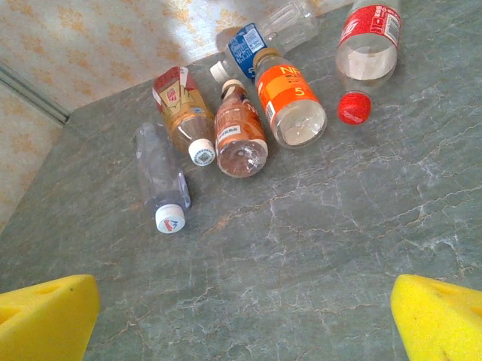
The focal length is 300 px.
Along the image's horizontal, which way should someone push the red cap at pixel <355, 104> to move it toward the white cap at pixel <201, 148>, left or right?
=> left
If this photo were flipped top to bottom, would the red cap at pixel <355, 104> appear to the right or left of the white cap at pixel <201, 148>?
=> right
